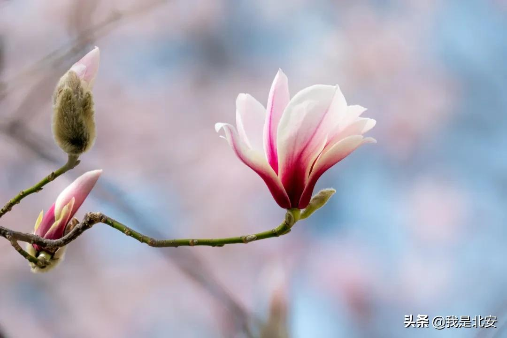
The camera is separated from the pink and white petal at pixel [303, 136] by 0.317 meters.
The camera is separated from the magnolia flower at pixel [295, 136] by 0.316 meters.
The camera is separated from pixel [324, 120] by 0.318 meters.
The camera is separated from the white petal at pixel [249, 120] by 0.341 meters.
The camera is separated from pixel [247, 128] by 0.340 meters.
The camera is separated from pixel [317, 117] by 0.314 meters.
